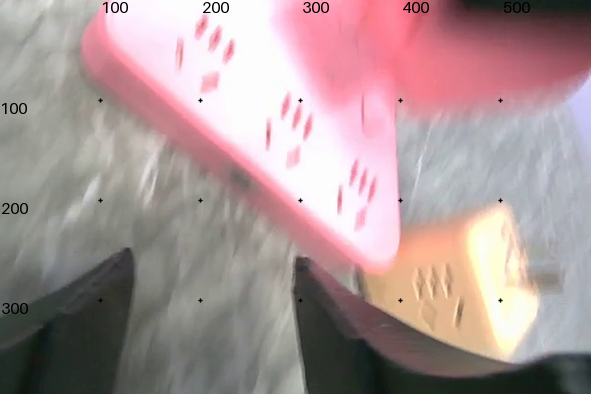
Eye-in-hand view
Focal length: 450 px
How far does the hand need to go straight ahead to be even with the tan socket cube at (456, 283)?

Only counting the approach direction, the tan socket cube at (456, 283) is forward of the fingertip plane by 15 millimeters.

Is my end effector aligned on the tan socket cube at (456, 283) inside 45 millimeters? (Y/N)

N

